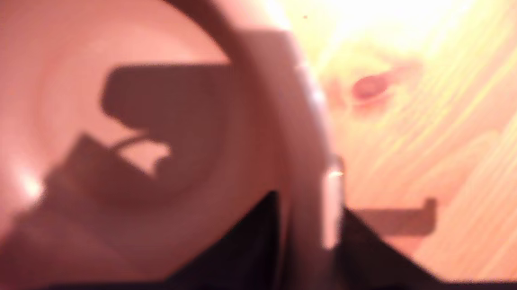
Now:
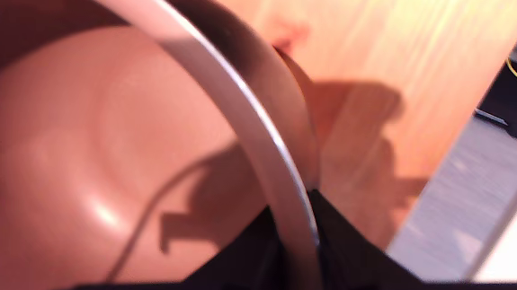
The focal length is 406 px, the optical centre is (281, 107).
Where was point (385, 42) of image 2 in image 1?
out of view
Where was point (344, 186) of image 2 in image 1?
out of view
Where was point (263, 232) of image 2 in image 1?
on the gripper
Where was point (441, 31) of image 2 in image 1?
out of view
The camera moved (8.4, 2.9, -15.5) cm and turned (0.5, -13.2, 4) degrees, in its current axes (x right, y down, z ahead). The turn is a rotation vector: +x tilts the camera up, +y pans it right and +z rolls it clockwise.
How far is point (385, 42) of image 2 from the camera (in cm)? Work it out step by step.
In image 1: out of view, so can't triangulate
Depth by eye ~ 31.8 cm
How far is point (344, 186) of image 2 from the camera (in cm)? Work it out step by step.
In image 1: out of view, so can't triangulate
Depth by eye ~ 34.9 cm
